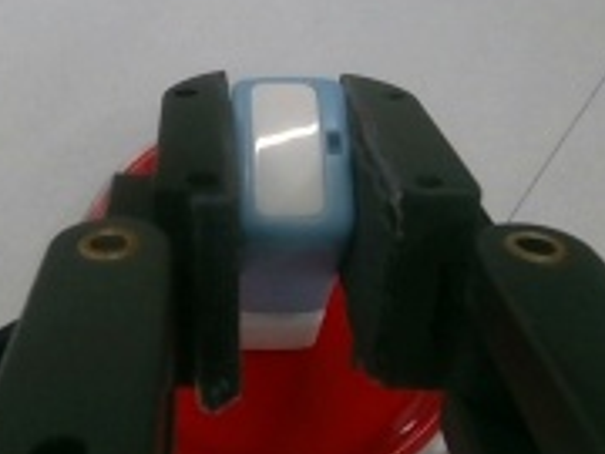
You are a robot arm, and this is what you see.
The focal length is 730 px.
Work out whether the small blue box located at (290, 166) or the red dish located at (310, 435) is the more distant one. The red dish.
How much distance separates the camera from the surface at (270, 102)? 4.2 inches.
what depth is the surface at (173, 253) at 3.1 inches.
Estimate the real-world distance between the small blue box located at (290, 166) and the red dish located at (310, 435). 2.0 inches.
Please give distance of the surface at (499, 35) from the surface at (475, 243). 4.7 inches.
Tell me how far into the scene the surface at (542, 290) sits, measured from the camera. 2.9 inches.
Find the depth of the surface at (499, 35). 7.3 inches.
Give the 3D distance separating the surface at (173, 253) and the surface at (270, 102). 1.4 inches.
